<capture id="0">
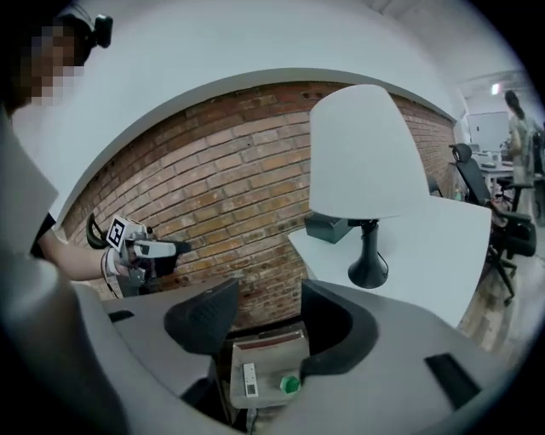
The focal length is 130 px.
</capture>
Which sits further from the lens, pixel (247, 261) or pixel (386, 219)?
Pixel (247, 261) is further away.
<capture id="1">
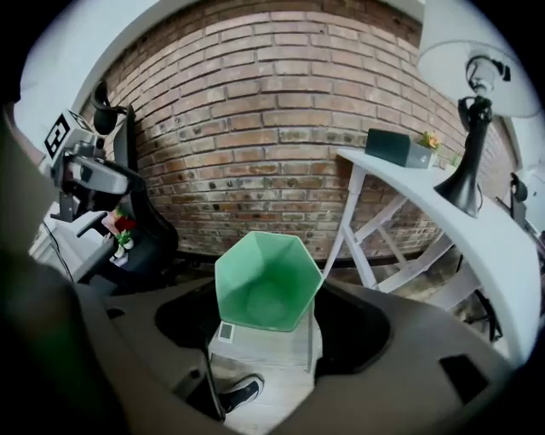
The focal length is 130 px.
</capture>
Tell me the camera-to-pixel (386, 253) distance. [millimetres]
733 mm from the camera.
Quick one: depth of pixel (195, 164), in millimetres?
I'd say 500 mm.
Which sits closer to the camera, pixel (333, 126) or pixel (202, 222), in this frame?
Pixel (333, 126) is in front.
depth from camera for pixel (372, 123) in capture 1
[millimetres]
The depth is 340 mm.
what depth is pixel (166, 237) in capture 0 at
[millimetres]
Roughly 548 mm.
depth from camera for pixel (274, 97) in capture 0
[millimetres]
Depth: 470 mm.
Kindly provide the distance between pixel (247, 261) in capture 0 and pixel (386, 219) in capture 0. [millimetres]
Just about 669 mm.
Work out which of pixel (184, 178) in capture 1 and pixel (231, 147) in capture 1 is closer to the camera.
pixel (231, 147) in capture 1
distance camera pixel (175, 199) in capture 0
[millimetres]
Close to 517 mm.
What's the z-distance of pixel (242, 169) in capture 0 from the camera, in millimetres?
Depth: 532 mm.
